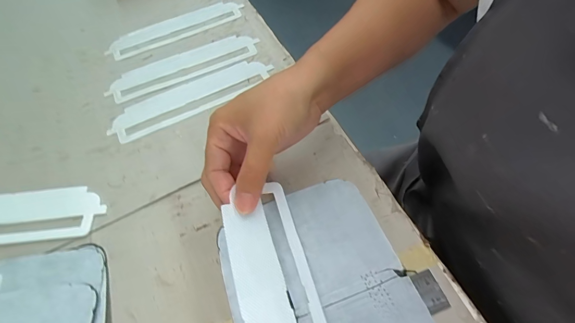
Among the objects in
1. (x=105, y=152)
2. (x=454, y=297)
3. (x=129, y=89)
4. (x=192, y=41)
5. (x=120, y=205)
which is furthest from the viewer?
(x=192, y=41)

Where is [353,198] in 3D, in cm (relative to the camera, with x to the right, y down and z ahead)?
(5.8, 3.3, 28.4)

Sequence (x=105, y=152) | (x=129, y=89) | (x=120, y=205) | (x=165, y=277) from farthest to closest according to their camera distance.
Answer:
(x=129, y=89) → (x=105, y=152) → (x=120, y=205) → (x=165, y=277)

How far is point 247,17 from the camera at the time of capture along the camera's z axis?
1.448 feet

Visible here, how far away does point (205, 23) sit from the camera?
442mm

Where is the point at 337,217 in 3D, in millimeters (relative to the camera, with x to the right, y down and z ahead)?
(43, 48, 276)

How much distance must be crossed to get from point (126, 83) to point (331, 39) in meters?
0.260

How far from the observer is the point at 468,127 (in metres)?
0.220

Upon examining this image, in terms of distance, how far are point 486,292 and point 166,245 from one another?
262 mm

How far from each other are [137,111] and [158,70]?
0.213ft

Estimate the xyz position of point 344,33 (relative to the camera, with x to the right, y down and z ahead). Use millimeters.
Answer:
(48, -108, 272)

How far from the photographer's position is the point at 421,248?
0.848ft

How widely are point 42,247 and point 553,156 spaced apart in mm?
379

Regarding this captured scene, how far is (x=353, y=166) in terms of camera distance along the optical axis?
30.3 cm

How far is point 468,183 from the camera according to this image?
0.737ft

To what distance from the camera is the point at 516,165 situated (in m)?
0.190

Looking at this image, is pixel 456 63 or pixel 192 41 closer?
pixel 456 63

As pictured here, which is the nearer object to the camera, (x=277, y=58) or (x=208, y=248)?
(x=208, y=248)

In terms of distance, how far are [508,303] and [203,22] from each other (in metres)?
0.454

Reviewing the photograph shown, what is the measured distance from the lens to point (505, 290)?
0.762 feet

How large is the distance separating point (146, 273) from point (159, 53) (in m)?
0.279

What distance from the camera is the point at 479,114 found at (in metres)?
0.211

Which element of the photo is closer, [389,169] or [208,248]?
[208,248]
